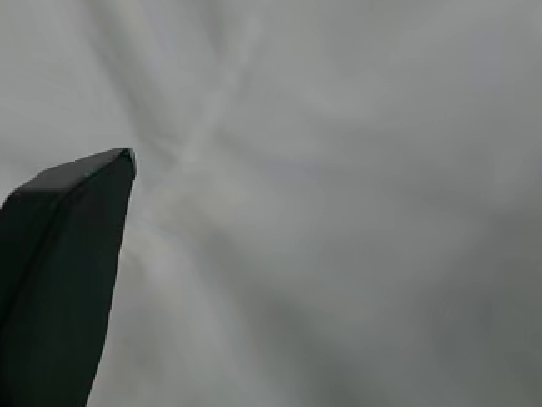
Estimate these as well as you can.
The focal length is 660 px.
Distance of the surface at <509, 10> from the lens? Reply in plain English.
From where the picture was taken, the surface at <509, 10> is about 0.177 meters away.
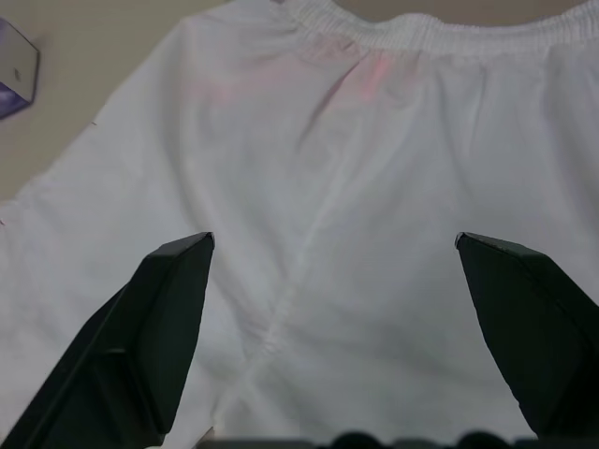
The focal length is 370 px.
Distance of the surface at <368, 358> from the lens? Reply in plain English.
From where the picture was taken, the surface at <368, 358> is about 0.169 meters away.
